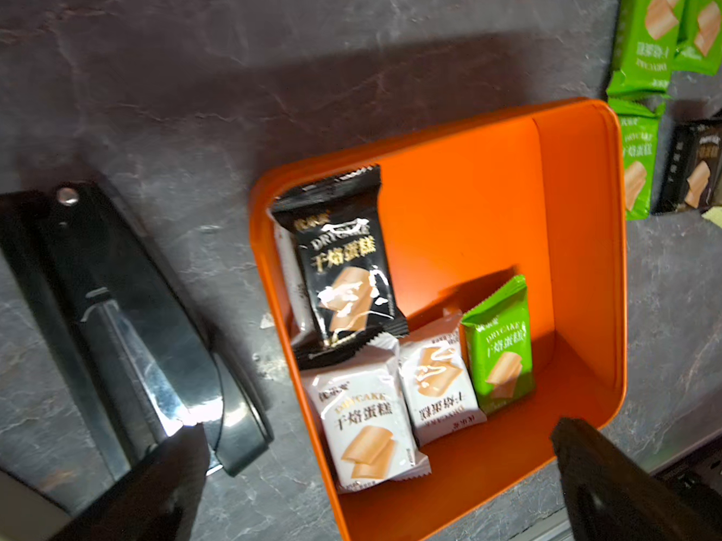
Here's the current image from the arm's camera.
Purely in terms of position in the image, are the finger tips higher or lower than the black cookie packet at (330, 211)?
lower
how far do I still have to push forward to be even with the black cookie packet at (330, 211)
approximately 8.9 cm
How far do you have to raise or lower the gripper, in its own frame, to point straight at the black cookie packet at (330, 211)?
2.1 cm up
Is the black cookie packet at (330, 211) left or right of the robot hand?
left
